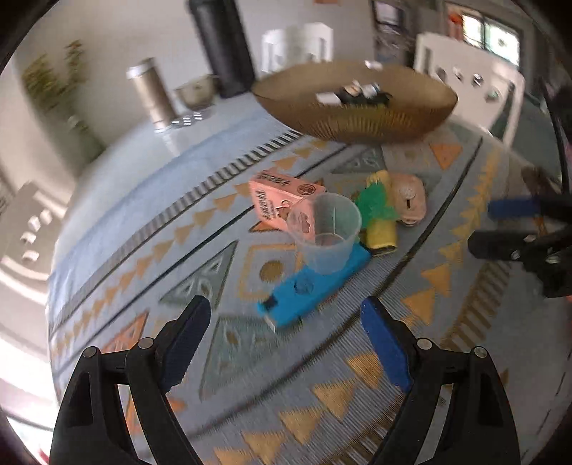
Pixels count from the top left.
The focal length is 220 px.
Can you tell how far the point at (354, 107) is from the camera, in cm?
around 14.1 cm

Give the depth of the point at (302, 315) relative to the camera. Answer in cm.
around 13.3 cm

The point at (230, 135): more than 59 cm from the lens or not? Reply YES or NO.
NO

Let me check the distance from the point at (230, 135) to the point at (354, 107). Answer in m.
around 0.217 m

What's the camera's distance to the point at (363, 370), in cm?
around 10.5 cm

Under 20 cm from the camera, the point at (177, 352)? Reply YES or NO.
YES

